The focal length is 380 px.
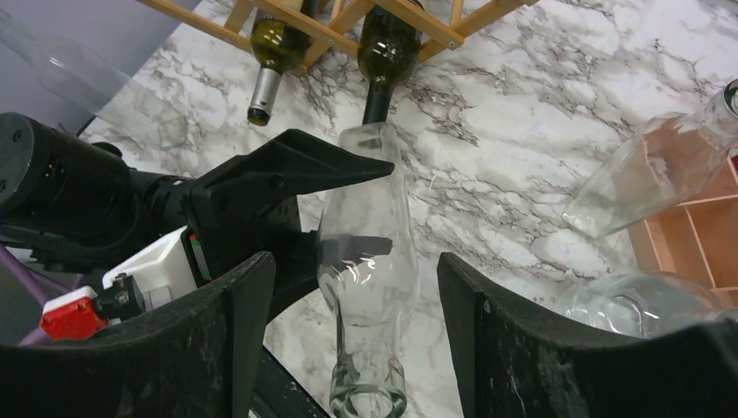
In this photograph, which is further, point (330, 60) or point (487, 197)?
point (330, 60)

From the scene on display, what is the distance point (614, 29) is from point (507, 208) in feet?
0.936

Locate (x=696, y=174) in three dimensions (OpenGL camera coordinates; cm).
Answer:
(22.0, 2.5, -25.2)

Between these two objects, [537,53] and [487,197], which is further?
[537,53]

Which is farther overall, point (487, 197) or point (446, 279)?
point (487, 197)

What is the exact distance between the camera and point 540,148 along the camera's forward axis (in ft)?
1.559

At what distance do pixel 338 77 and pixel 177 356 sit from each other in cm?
53.9

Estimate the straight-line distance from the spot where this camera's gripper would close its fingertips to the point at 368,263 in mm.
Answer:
66

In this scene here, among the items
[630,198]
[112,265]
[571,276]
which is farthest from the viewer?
[571,276]

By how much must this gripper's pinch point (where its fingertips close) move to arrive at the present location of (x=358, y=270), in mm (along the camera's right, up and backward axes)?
(-2, -14, -63)

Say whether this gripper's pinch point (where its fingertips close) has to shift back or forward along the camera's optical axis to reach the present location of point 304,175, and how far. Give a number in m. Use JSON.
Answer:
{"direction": "forward", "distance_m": 0.075}

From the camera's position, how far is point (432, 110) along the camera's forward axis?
1.702ft

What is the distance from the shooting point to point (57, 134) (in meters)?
0.204

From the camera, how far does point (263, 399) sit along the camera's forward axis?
0.467m

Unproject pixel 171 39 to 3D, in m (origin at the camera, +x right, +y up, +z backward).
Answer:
(-0.349, 0.301, -0.655)

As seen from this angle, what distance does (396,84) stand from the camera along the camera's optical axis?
0.452 m

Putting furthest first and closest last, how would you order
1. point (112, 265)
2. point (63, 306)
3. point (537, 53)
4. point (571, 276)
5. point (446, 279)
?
point (537, 53) > point (571, 276) > point (112, 265) > point (63, 306) > point (446, 279)

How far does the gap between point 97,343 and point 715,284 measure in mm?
487

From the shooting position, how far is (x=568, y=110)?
0.480 meters

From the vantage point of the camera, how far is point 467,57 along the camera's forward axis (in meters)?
0.527

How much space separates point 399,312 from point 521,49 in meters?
0.455

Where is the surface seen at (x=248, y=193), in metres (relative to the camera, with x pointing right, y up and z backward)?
(-0.067, 0.010, -0.207)

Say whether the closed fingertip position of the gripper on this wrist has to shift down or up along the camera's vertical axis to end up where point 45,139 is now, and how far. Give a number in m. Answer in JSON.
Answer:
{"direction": "up", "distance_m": 0.056}

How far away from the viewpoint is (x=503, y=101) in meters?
0.501

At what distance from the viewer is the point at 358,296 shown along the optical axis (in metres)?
0.203

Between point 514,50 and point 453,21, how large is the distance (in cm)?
12.7

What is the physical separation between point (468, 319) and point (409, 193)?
0.396m
